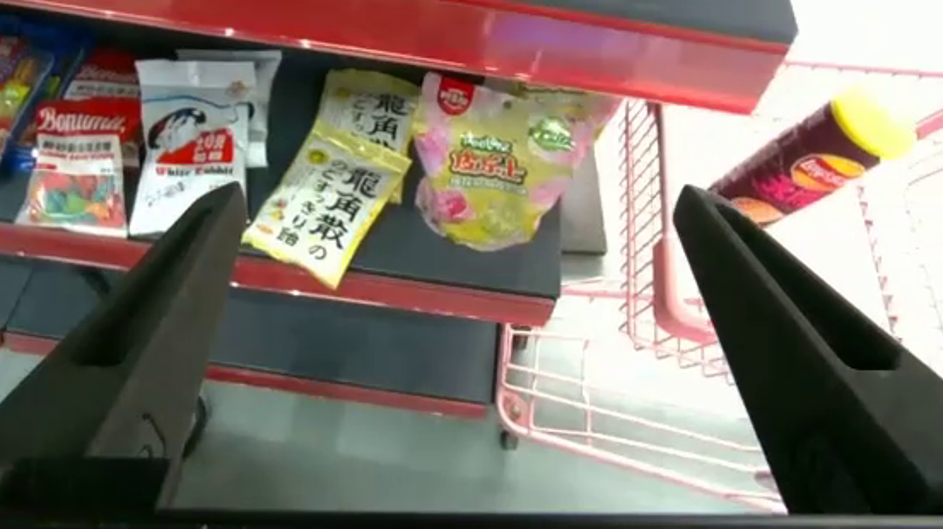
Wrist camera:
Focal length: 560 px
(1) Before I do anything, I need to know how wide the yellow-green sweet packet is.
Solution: About 12.3 centimeters across.
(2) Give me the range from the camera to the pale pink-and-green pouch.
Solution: The camera is 58.3 centimeters from the pale pink-and-green pouch.
